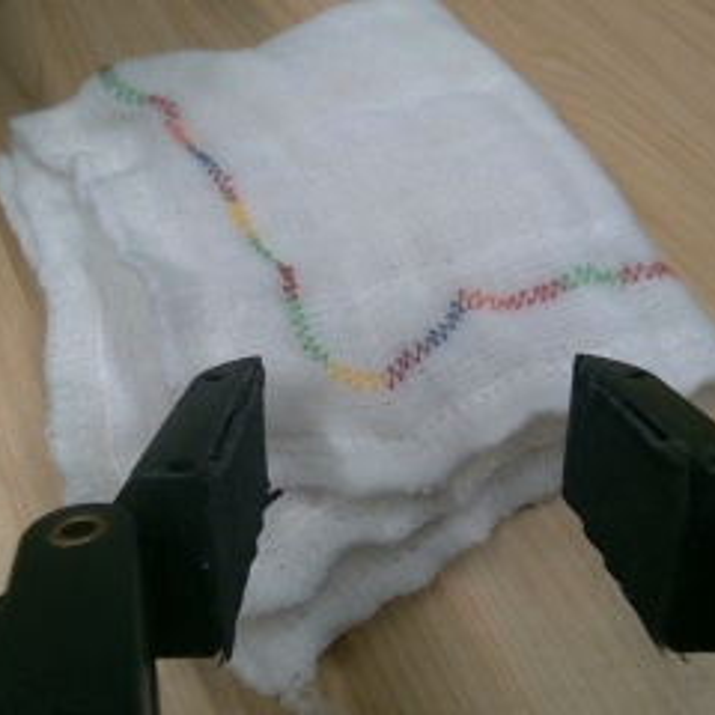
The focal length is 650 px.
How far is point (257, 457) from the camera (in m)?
0.089
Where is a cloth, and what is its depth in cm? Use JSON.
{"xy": [317, 201], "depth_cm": 14.5}
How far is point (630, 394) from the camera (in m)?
0.084
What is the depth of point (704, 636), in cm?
7.3
